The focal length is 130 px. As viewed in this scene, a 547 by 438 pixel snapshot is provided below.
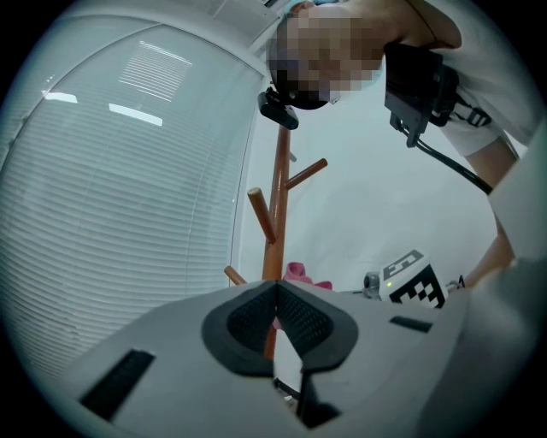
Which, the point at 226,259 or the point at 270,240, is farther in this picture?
the point at 226,259

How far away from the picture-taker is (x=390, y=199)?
256 millimetres

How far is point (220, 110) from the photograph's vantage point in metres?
0.515

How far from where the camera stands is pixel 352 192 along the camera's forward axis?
12.43 inches

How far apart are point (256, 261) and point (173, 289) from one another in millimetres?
282

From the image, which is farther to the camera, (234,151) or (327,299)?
(234,151)

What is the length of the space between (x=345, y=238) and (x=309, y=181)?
203 millimetres

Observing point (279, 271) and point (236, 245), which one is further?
point (236, 245)

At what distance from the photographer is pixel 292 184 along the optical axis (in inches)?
6.27

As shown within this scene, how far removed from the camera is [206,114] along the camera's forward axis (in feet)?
1.504

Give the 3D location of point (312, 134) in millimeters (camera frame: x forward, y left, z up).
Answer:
(430, -146, 316)

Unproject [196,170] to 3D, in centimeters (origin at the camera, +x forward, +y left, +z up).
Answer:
(41.5, 28.4, 17.3)

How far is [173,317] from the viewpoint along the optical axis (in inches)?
1.71

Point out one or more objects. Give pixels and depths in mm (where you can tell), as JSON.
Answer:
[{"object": "pole", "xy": [279, 205], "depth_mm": 154}, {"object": "cloth", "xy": [298, 274]}]

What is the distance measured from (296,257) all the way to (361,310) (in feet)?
1.024

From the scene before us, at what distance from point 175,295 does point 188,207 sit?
0.926 feet

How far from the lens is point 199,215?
1.331 feet

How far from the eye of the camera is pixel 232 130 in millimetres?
555
